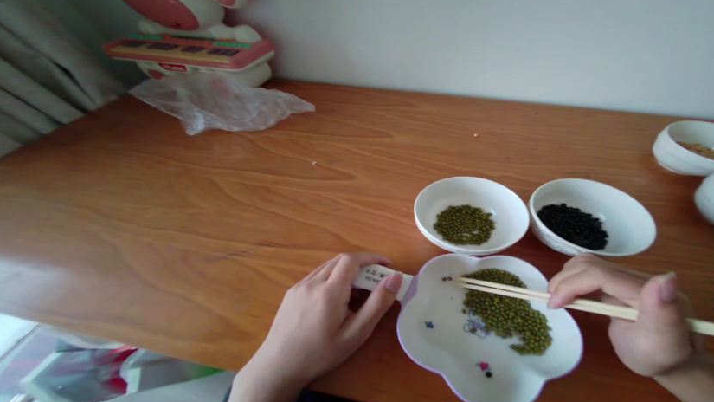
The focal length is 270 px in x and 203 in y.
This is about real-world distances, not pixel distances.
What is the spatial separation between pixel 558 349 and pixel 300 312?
218 millimetres

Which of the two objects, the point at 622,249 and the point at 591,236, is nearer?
the point at 622,249

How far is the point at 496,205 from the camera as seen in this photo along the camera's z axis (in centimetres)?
28.4

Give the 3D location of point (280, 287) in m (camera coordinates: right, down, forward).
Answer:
(-0.075, 0.117, 0.302)

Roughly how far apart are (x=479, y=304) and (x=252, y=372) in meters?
0.196

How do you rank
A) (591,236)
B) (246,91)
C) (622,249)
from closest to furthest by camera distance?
1. (622,249)
2. (591,236)
3. (246,91)

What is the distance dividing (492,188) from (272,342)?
10.79 inches

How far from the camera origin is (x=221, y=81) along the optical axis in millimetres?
503

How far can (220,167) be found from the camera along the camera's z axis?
0.438m

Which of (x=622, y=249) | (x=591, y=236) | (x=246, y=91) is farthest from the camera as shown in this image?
(x=246, y=91)

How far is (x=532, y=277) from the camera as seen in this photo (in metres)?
0.236

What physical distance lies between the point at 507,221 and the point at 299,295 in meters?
0.226

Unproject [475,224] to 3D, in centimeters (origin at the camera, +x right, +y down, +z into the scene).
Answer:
(14.1, 3.7, 29.8)

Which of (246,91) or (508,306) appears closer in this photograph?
(508,306)

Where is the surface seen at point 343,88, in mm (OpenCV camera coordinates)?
(-24, -317, 572)

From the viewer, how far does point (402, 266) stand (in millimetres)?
294

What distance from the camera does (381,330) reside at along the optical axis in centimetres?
25.4

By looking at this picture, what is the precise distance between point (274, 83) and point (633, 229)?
27.63 inches

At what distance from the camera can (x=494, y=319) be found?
23.6 centimetres

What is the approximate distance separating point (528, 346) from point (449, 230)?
15.4cm

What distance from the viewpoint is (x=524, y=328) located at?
22.6 centimetres

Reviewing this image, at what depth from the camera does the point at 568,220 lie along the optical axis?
0.897 ft
